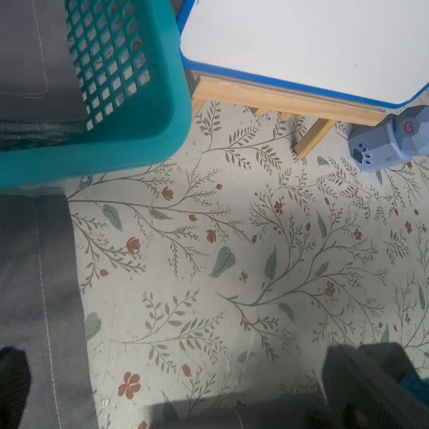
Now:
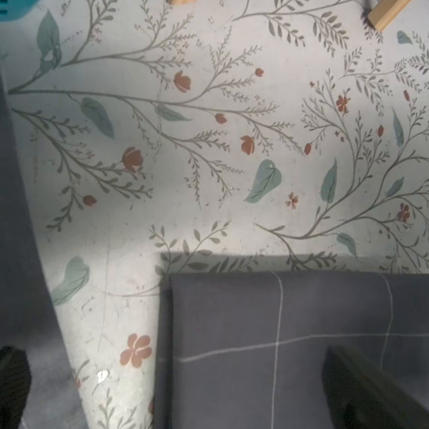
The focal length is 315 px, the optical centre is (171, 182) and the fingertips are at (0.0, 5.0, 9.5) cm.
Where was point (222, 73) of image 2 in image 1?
[194, 187]
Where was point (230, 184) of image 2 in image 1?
[198, 264]
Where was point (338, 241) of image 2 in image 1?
[279, 308]
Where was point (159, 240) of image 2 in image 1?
[149, 303]
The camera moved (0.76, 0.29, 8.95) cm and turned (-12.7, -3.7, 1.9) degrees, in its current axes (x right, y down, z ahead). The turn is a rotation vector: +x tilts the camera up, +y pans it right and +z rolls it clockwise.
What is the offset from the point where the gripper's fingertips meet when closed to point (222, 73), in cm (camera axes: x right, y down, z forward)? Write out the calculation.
Match in image 1: (194, 187)
Lens distortion: small, but non-square pixels can throw off triangulation
Depth by eye ≈ 19.3 cm
Right of the camera ≈ 3.1 cm
Down from the camera ≈ -6.2 cm
Offset = (right, down, depth) - fingertips = (3.1, -6.2, 19.3) - (0.0, 5.0, 9.5) = (3.1, -11.2, 9.8) cm
Between the fingers? no
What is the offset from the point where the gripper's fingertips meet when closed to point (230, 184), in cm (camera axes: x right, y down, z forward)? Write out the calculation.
Match in image 1: (198, 264)
Lens distortion: small, but non-square pixels can throw off triangulation
Depth by eye ≈ 19.0 cm
Right of the camera = (x - centre x) * depth / focal length = (230 - 171) * 19.0 / 315 = 3.6 cm
Down from the camera = (y - centre y) * depth / focal length = (184 - 182) * 19.0 / 315 = 0.1 cm
Offset = (right, down, depth) - fingertips = (3.6, 0.1, 19.0) - (0.0, 5.0, 9.5) = (3.6, -4.9, 9.5) cm
Between the fingers? no
